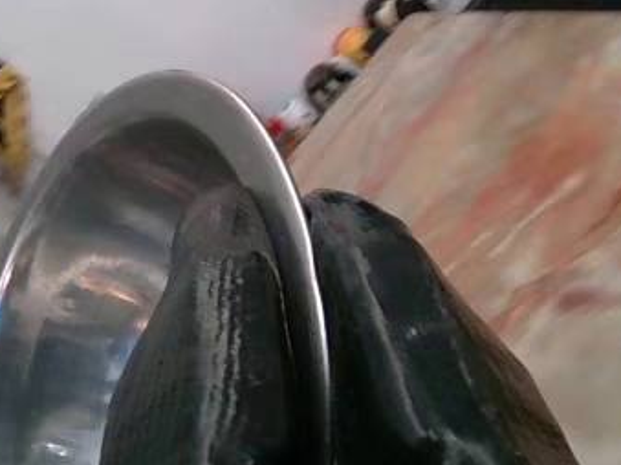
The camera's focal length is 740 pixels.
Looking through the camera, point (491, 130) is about 65.6 centimetres away.
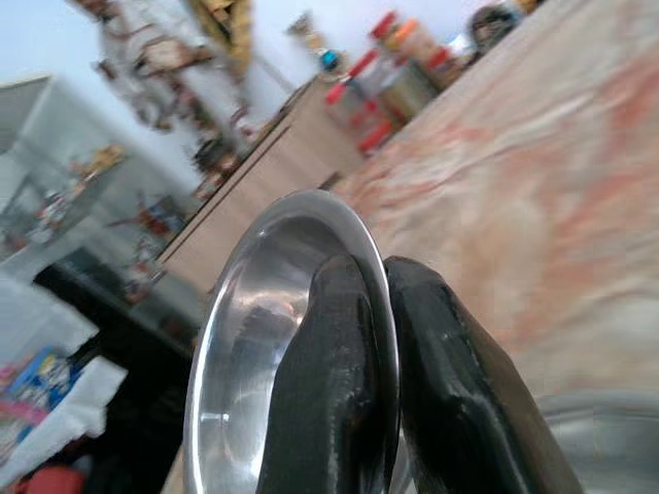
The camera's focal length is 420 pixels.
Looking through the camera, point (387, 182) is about 62.6 centimetres away.
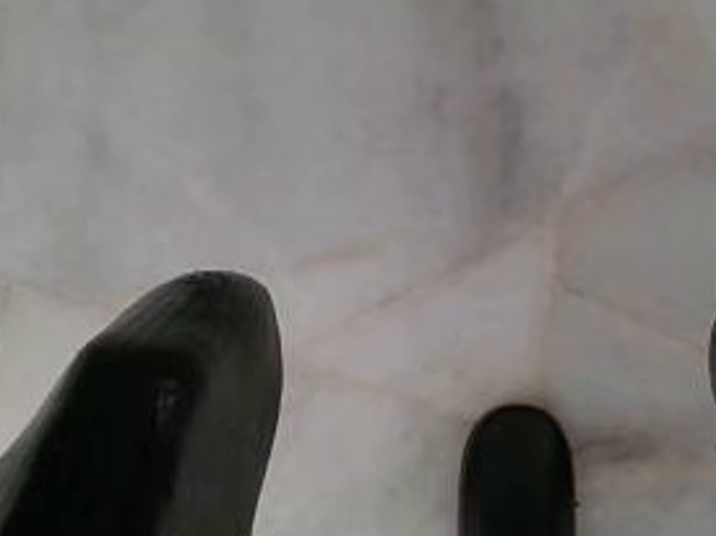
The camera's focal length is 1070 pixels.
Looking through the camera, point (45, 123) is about 73.9 centimetres away.
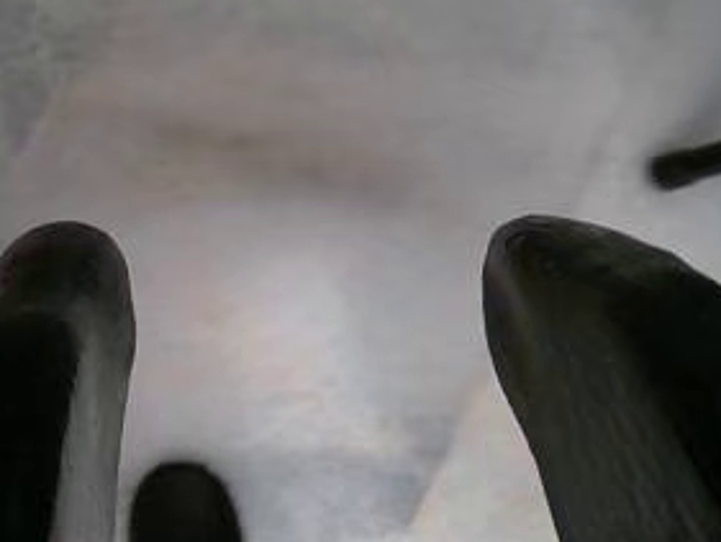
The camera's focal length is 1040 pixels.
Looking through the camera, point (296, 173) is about 65.9 centimetres away.
